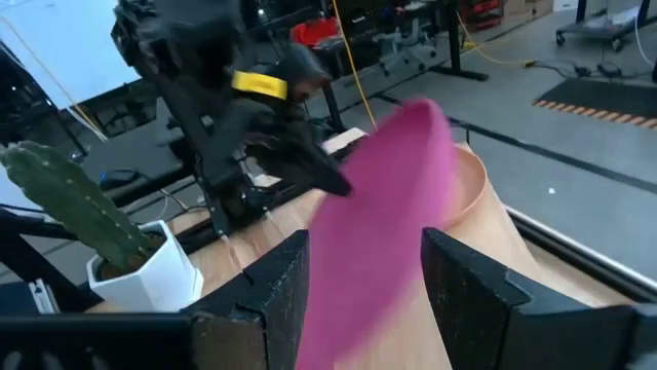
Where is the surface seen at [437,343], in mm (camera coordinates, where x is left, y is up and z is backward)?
(-88, -134, -281)

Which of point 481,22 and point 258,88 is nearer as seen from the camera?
point 258,88

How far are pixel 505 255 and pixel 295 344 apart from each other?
30.6cm

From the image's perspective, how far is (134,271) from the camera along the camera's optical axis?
0.534 m

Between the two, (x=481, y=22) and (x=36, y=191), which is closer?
(x=36, y=191)

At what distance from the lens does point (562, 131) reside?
6.900 feet

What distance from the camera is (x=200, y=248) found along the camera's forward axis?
0.736 m

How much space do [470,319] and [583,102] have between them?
9.432ft

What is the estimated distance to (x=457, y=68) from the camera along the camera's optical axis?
11.133 feet

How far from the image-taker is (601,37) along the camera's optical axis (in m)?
3.005

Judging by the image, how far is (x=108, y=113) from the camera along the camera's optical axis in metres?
3.021

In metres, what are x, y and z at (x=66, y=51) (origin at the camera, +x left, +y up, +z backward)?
(2.176, 1.084, -2.661)

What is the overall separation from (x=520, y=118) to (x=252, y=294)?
8.862ft

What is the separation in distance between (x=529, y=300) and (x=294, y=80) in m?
0.288

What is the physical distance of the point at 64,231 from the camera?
603 mm

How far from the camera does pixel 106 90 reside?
2.906m

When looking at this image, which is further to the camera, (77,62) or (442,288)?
(77,62)

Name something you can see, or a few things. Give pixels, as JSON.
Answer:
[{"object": "magenta plate", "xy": [395, 226]}]
